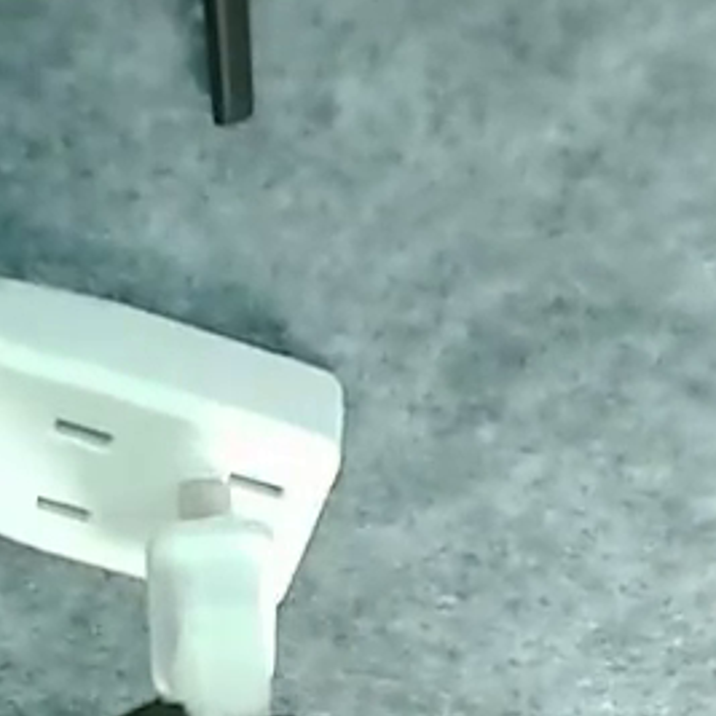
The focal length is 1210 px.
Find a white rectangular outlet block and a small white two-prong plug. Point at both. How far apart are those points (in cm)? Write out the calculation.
White rectangular outlet block: pixel (127, 441), depth ~ 14.7 cm
Small white two-prong plug: pixel (210, 604), depth ~ 13.3 cm
Offset in the image plane ~ 2.2 cm
Depth offset = 14.7 - 13.3 = 1.4 cm
Distance = sqrt(offset in the image plane**2 + depth offset**2) = sqrt(2.2**2 + 1.4**2) = 2.6 cm
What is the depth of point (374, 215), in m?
0.149
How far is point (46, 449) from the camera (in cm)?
14.8
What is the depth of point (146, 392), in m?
0.144
